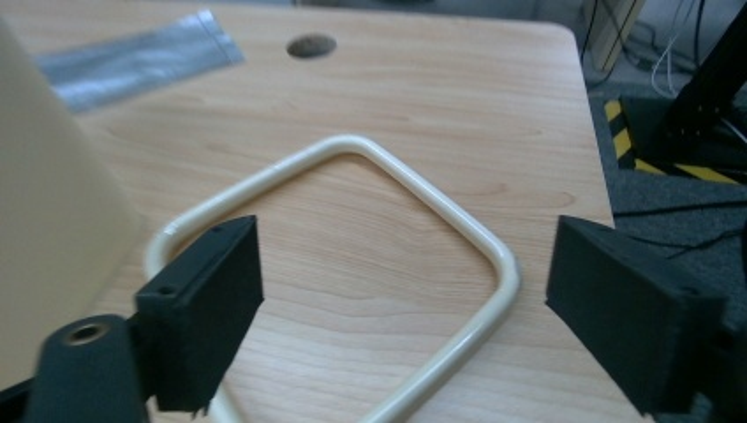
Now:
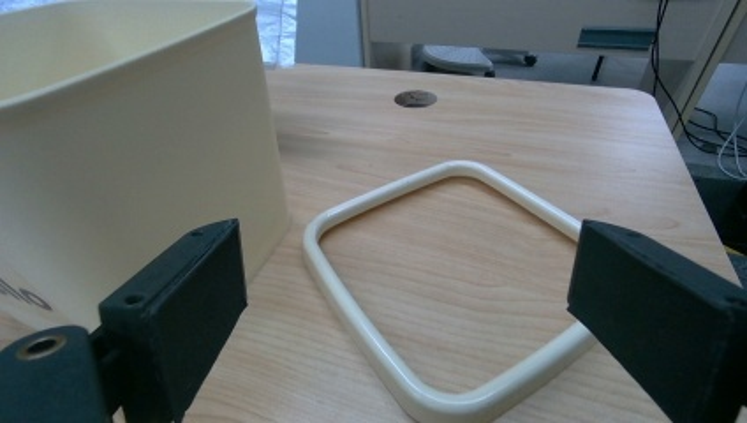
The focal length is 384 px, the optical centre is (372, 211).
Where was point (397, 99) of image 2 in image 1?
[290, 47]
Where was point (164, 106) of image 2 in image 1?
out of view
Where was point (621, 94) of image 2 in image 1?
[539, 31]
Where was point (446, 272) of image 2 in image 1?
[316, 283]
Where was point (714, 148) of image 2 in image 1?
[649, 65]
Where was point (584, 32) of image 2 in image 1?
out of view
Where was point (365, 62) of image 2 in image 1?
out of view
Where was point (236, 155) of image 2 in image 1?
out of view
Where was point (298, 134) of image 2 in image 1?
[166, 104]
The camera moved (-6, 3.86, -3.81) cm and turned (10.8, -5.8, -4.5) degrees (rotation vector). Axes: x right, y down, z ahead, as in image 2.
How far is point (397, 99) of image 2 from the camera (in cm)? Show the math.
In image 1: (290, 47)
Lens distortion: small
Without the rotation = (290, 47) rotated by (-10.8, 5.8, 4.5) degrees = (343, 125)
Parallax in x = 343 - 397 = -54 px
Pixels from centre = 343 - 372 = -29 px
Depth = (focal length · move right - pixels from centre · move ahead) / parallax = (384 · (-6) - (-29) · (-3.81)) / (-54) = (-2304 - 110.49) / (-54) = -2414.49 / (-54) = 44.7 cm
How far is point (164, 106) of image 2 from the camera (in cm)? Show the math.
In image 1: out of view, so can't triangulate
Depth ≈ 15.3 cm
